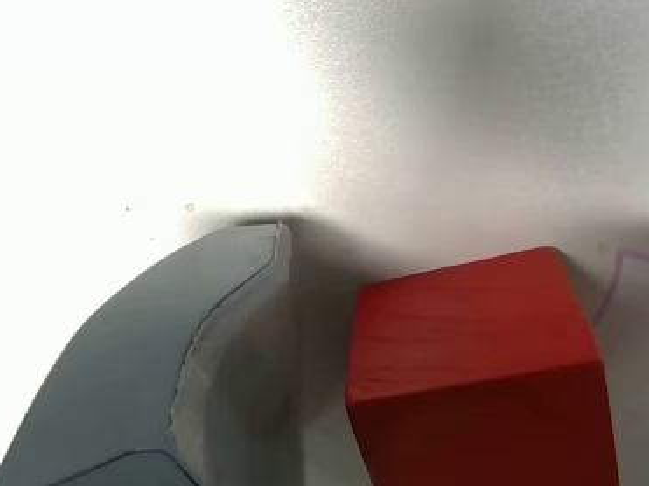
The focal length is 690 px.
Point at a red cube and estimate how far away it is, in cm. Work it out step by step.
Position in the image: (474, 390)
Endpoints: (350, 416), (602, 375)
Apparent span = √((602 − 350)² + (416 − 375)²) = 255 px
Actual span ≈ 3.9 cm
Depth = focal length × actual span ÷ apparent span = 690 × 3.9 ÷ 255 = 10.6 cm
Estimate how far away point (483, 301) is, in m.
0.122
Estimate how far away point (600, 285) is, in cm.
13.5
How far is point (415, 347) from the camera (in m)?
0.119
